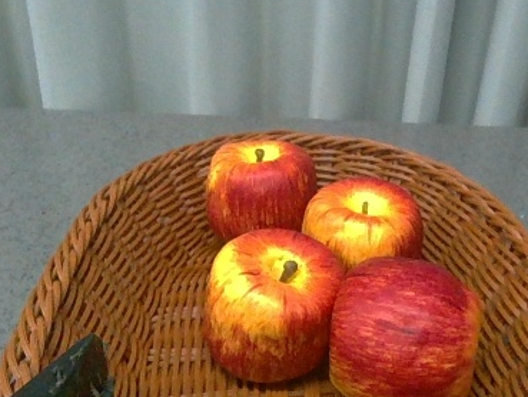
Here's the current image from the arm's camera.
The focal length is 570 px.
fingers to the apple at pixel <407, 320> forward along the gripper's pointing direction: 9.6 cm
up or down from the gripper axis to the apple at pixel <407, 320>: down
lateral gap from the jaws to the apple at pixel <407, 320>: 3.8 cm to the right
